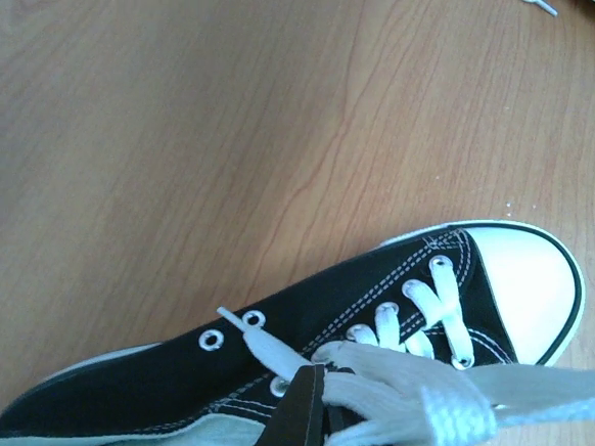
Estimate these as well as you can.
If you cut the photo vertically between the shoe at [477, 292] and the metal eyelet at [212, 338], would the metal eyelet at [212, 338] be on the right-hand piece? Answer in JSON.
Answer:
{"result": "no"}
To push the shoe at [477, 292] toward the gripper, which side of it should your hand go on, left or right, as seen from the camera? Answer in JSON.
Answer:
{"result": "right"}
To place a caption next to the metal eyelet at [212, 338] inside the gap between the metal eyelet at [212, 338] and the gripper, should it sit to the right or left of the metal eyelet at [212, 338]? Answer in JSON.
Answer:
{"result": "right"}
